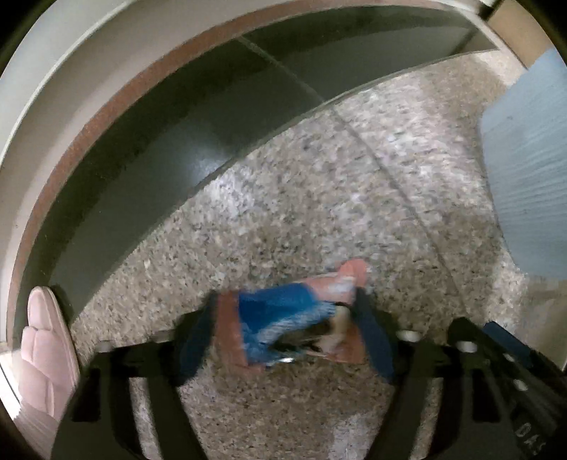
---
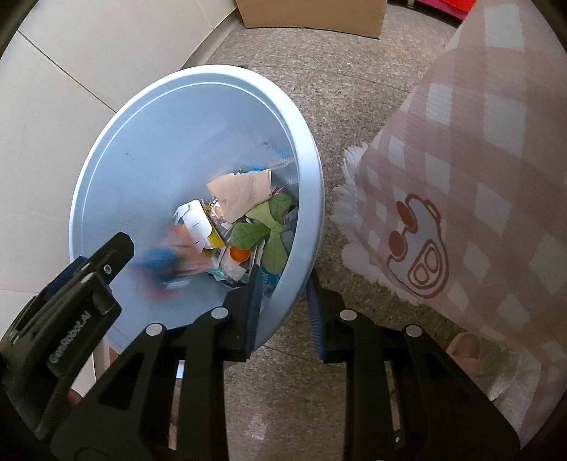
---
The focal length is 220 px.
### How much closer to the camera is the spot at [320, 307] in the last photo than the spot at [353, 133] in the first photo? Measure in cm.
4.0 centimeters.

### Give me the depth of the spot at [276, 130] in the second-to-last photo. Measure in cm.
Around 12.4 centimeters.

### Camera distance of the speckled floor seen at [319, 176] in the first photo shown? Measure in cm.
Around 12.1 centimeters.

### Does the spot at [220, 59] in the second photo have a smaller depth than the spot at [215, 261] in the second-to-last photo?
No.

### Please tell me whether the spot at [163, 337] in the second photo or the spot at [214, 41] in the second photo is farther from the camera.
The spot at [214, 41] in the second photo.

